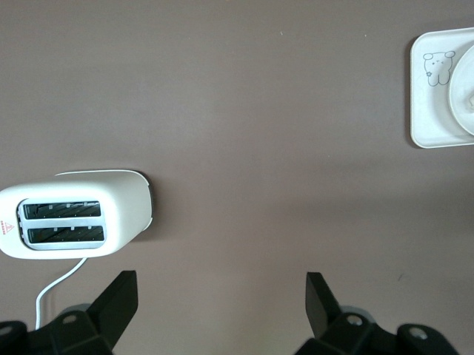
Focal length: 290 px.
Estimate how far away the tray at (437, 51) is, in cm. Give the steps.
Real size ≈ 22.1 cm
Edges: (442, 31), (442, 146)
Apparent size = 146 − 31 = 115 px
Depth = focal length × real size / apparent size = 290 × 22.1 / 115 = 55.7 cm
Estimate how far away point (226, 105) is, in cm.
58.4
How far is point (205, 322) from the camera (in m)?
0.660
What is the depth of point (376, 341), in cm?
9.9
